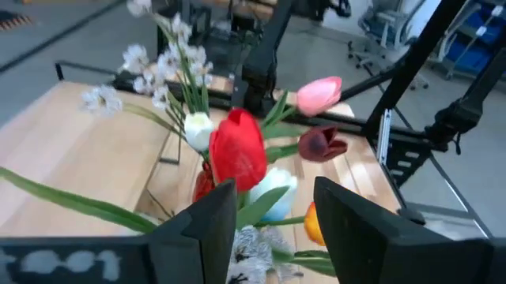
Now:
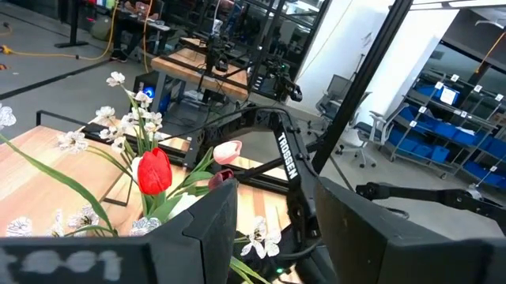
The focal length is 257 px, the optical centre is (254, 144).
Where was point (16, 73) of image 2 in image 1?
[39, 24]
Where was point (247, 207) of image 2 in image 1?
hidden
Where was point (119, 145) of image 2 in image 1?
[162, 99]
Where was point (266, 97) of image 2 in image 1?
[305, 17]
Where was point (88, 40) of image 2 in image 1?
out of view
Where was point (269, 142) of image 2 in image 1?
[308, 71]
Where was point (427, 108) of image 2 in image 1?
[503, 8]
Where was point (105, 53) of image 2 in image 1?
out of view
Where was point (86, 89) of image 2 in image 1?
[110, 33]
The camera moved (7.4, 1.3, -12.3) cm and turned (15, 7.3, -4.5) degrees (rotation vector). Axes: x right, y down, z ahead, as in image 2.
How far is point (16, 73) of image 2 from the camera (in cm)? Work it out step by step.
In image 1: (39, 24)
Lens distortion: small
Corrected for the turn = (39, 24) rotated by (-15, -7.3, 4.5) degrees = (10, 72)
Parallax in x = 10 - 16 = -6 px, too small to triangulate
Depth by eye ~ 258.1 cm
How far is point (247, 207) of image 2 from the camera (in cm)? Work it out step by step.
In image 1: hidden, so can't triangulate
Depth by eye ~ 78.2 cm
